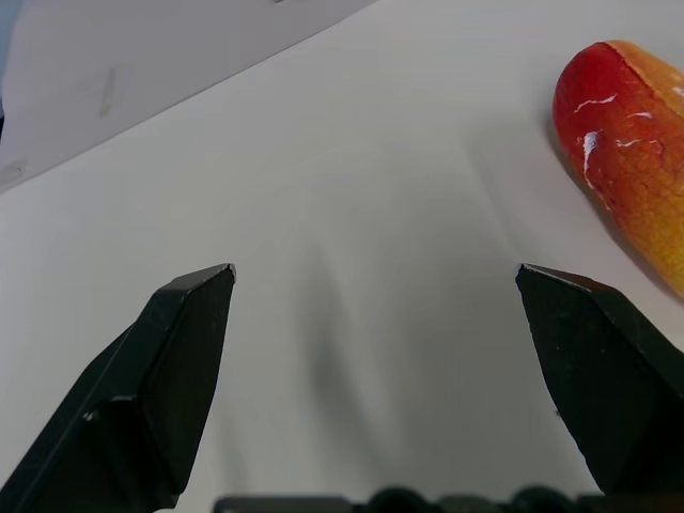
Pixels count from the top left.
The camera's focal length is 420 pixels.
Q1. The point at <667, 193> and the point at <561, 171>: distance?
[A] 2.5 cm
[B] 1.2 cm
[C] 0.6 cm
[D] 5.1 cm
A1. D

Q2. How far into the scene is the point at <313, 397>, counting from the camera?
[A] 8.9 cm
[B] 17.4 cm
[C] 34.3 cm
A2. B

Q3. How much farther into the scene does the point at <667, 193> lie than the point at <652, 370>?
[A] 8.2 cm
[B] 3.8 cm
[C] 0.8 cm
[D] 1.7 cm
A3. A

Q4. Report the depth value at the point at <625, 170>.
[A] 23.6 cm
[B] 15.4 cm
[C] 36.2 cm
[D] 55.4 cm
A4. B

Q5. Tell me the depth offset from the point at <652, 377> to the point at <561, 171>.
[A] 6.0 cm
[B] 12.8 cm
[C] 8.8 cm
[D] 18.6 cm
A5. B

